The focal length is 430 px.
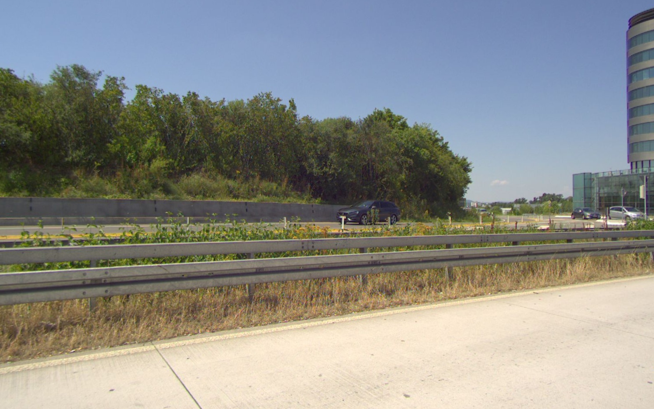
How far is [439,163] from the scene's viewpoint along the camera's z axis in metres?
45.8

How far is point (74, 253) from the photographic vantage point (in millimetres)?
4580

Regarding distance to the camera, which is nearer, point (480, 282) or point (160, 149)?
point (480, 282)

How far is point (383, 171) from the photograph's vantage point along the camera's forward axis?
36.6 metres

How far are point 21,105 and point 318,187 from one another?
18.4 m

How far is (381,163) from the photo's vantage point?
115ft

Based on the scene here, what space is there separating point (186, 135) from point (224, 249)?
64.2ft

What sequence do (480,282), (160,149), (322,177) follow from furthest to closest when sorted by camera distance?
(322,177) > (160,149) > (480,282)

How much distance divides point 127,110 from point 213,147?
5.22 metres

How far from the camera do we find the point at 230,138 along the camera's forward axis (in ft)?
84.3

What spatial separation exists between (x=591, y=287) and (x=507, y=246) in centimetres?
149

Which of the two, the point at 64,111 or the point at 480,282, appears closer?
the point at 480,282

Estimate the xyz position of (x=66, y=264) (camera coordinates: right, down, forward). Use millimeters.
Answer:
(-3376, 744, 5344)

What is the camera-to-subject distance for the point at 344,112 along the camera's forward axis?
3564cm

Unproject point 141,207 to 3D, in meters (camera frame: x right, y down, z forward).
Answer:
(-8.67, 0.14, 19.49)

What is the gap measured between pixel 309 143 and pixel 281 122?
259 centimetres

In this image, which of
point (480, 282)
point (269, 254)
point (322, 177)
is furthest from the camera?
point (322, 177)

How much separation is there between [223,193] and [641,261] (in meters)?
18.1

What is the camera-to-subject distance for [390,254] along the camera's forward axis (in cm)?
696

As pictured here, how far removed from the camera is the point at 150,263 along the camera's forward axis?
19.2 ft

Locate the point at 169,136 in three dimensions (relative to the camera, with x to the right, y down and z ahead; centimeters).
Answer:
(-990, -409, 2619)

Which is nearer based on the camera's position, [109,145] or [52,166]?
[52,166]

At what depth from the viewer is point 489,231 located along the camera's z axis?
8.77 meters
